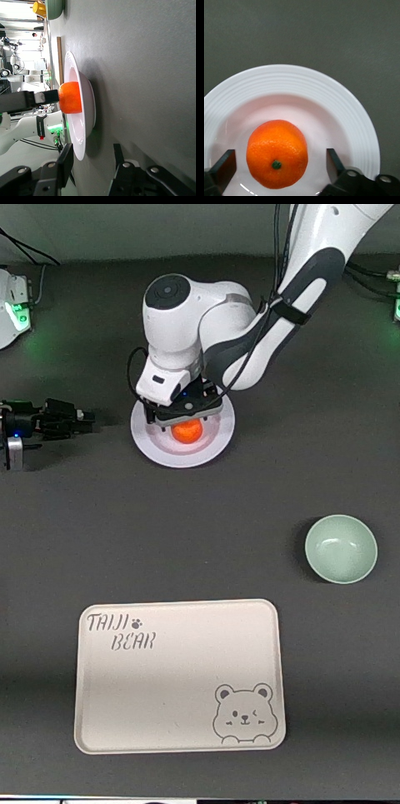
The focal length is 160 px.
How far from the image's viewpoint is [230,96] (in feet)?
0.548

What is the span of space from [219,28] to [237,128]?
124mm

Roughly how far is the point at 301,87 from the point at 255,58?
2.81 inches

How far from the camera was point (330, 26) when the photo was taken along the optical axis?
201mm

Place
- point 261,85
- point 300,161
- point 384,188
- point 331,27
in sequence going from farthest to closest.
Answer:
1. point 331,27
2. point 261,85
3. point 300,161
4. point 384,188

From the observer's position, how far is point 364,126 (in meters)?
0.183

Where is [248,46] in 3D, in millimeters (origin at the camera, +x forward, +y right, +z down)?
(193, -66, -64)

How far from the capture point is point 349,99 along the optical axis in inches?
7.04

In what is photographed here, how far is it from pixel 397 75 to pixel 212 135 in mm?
239

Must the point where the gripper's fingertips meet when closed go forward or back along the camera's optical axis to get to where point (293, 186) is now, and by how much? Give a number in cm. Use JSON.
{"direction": "forward", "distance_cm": 3.9}

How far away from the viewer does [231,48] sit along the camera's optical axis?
0.191 meters

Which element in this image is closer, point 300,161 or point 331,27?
point 300,161

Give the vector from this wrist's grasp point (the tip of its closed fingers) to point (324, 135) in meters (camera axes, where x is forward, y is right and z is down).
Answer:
(0.033, 0.049, -0.018)

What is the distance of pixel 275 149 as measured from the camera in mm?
143

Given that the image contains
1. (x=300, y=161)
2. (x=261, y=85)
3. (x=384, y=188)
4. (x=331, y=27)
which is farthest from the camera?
(x=331, y=27)

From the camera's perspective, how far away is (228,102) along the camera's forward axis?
0.168 meters

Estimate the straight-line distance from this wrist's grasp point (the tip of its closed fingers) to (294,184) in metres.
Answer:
0.062

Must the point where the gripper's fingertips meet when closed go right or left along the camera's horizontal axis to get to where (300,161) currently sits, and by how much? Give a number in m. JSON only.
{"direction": "right", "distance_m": 0.020}

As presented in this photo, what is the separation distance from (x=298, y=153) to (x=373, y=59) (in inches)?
5.94

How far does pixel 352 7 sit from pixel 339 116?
0.452 ft

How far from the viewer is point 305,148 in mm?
159

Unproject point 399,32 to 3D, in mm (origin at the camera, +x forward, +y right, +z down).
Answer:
(210, 124, -84)

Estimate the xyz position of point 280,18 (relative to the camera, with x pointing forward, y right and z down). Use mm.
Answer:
(195, -27, -99)

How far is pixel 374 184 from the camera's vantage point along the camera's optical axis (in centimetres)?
10.3

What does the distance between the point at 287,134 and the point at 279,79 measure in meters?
0.059

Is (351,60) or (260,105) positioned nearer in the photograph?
(260,105)

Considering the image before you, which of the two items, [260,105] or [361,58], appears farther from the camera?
[361,58]
